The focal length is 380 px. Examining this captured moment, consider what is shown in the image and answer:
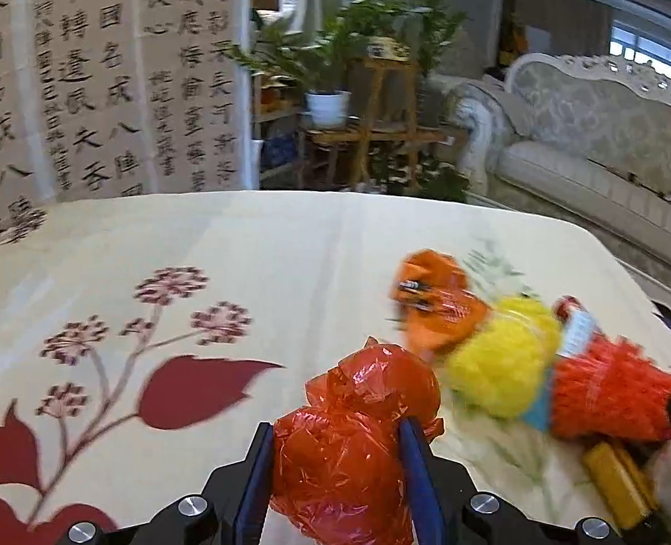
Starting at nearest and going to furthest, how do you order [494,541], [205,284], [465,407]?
[494,541] < [465,407] < [205,284]

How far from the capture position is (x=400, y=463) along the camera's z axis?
9.8cm

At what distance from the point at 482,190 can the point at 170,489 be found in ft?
5.886

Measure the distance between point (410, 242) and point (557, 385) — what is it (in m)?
0.202

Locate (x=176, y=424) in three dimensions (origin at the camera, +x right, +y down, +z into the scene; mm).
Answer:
(-83, 75, 173)

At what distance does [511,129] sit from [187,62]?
54.51 inches

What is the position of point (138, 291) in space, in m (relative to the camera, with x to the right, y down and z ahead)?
(-0.153, 0.010, 0.269)

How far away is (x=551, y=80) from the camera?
1793 millimetres

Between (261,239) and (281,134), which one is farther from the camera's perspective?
(281,134)

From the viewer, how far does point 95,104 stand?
2.391ft

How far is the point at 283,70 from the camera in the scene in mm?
1249

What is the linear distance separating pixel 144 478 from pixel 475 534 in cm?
15.3

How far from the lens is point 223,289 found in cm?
27.4

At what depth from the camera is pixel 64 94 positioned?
0.653m

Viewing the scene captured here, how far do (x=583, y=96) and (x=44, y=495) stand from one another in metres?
2.490

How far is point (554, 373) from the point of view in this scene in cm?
17.8

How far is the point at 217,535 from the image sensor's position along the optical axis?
62mm

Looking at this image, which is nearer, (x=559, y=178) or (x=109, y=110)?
(x=109, y=110)

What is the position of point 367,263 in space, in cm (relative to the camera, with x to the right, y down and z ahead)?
(2.6, -0.7, 31.1)

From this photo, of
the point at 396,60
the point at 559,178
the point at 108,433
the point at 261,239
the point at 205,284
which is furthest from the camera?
the point at 559,178

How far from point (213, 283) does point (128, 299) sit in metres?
0.068

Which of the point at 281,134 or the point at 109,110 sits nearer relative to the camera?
the point at 109,110

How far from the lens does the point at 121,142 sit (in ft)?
2.719
